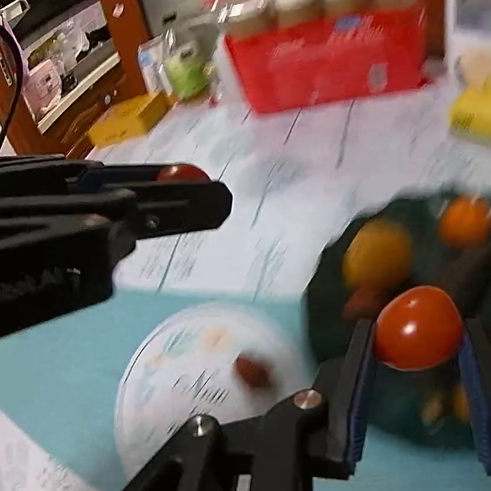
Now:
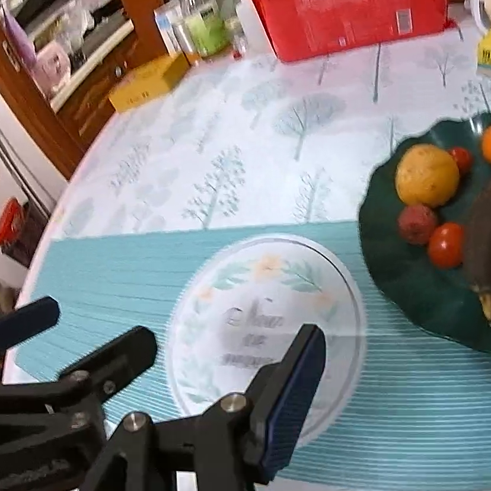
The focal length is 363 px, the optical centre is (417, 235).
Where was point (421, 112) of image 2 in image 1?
[385, 179]
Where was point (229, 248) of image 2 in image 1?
[181, 313]
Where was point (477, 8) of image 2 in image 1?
[452, 67]
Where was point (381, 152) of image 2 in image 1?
[339, 223]
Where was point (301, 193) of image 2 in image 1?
[255, 262]
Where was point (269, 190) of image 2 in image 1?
[225, 255]
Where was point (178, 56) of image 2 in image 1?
[157, 96]
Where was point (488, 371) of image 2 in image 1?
[435, 468]
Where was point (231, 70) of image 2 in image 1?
[206, 117]
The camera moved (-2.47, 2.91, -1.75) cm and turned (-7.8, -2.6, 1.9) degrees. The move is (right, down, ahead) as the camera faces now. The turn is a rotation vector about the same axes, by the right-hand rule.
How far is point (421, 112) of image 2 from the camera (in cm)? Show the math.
In image 1: (385, 179)
Lens distortion: small
Corrected for the turn = (385, 179) rotated by (7.8, 2.6, -1.9) degrees = (398, 128)
Disparity in x = 398 − 421 = -23 px
Pixels from centre = 398 − 417 = -19 px
Depth = (focal length × move right − pixels from centre × move ahead) ÷ disparity = (363 × (-2.47) − (-19) × (-1.75)) ÷ (-23) = (-896.61 − 33.25) ÷ (-23) = -929.86 ÷ (-23) = 40.4 cm
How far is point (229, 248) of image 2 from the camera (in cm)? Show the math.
In image 1: (181, 313)
Lens distortion: too large to triangulate
Depth by eye ≈ 32.7 cm
